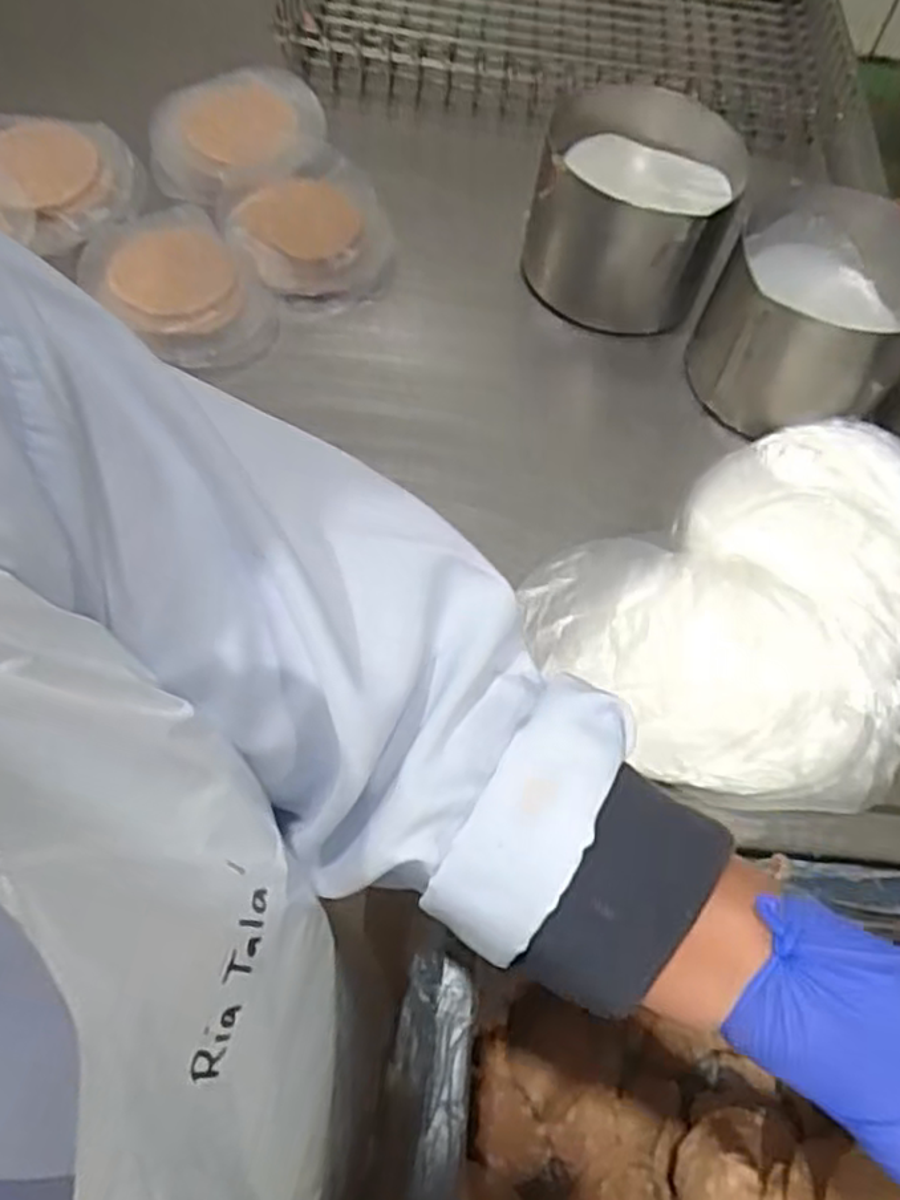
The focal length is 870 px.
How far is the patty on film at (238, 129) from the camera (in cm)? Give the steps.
Endpoints: (151, 172), (319, 101)
Real span ≈ 14.4 cm
Apparent span = √((319 − 151)² + (172 − 101)²) = 182 px
Distance = focal length × real span ÷ apparent span = 870 × 14.4 ÷ 182 = 68.8 cm
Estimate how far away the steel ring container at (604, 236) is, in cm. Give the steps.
Endpoints: (631, 84), (631, 337)
Real span ≈ 18.7 cm
Apparent span = 337 − 84 = 253 px
Distance = focal length × real span ÷ apparent span = 870 × 18.7 ÷ 253 = 64.3 cm
